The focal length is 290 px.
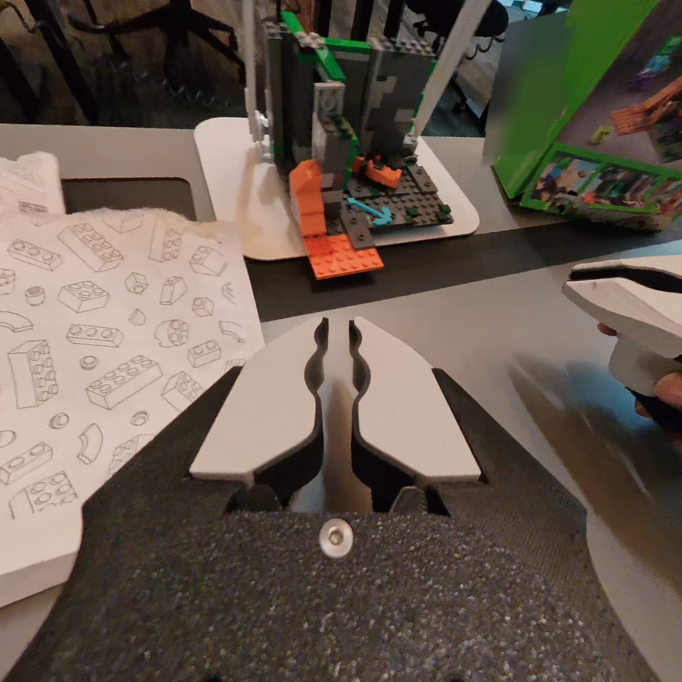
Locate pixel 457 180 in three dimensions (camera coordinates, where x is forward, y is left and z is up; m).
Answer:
(0.293, -0.119, 0.164)

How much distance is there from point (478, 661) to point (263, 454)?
0.161ft

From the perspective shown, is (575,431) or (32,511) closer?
(32,511)

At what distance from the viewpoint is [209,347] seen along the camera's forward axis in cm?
15.0

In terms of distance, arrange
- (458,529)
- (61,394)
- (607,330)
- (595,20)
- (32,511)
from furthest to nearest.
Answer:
(595,20), (607,330), (61,394), (32,511), (458,529)

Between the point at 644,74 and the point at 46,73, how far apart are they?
2191 millimetres

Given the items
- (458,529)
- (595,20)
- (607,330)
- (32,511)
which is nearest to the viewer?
(458,529)

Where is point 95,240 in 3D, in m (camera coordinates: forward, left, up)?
(0.149, 0.128, 0.052)

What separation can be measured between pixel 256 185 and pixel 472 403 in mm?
226

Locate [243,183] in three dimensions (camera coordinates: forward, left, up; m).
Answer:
(0.223, 0.076, 0.123)

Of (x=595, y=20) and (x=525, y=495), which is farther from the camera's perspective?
(x=595, y=20)

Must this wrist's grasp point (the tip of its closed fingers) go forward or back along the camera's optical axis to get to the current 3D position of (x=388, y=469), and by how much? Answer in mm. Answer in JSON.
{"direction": "back", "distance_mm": 77}

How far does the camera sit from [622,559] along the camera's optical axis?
153mm

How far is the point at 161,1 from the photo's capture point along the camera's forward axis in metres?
1.881

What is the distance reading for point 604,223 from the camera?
1.009 ft

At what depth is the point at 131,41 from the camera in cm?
157.7

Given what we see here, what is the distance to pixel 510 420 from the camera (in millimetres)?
179

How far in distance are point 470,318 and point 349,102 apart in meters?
0.178

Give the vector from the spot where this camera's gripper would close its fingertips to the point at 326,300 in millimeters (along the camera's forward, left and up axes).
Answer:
(50, 9, 18)

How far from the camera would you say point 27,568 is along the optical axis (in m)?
0.107

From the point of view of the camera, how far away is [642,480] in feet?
0.582

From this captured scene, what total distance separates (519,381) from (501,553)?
0.174 m

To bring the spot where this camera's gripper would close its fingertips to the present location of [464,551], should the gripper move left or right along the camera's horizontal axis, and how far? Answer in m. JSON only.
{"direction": "right", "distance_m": 0.022}

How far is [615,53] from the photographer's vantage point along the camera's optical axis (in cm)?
19.6

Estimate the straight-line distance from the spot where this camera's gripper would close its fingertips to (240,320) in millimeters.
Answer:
57

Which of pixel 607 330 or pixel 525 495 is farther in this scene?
pixel 607 330

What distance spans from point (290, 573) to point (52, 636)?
0.113 ft
